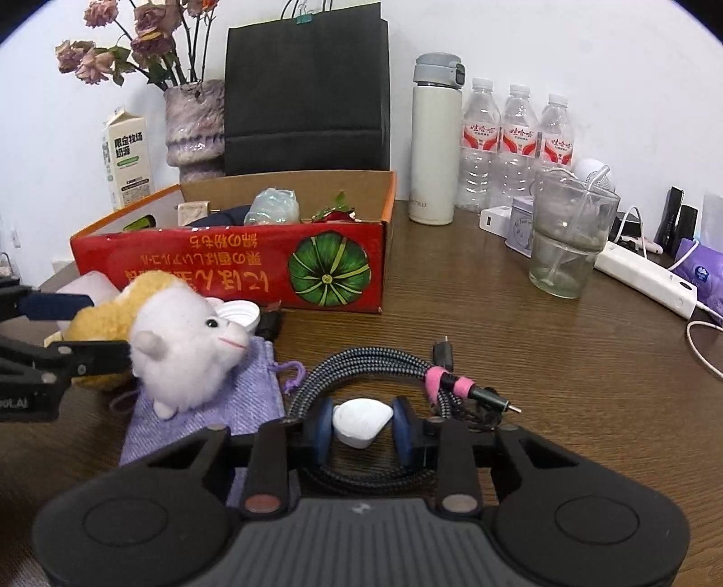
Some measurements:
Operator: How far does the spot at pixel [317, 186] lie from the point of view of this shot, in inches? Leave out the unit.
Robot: 16.1
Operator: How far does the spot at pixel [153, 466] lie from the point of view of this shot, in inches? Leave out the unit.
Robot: 2.6
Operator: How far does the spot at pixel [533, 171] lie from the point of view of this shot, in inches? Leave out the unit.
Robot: 17.1
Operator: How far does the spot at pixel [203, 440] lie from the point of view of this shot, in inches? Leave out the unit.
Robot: 3.2
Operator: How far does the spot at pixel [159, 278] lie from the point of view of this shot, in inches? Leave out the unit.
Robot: 7.3
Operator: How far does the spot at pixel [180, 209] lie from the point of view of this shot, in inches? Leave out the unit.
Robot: 14.9
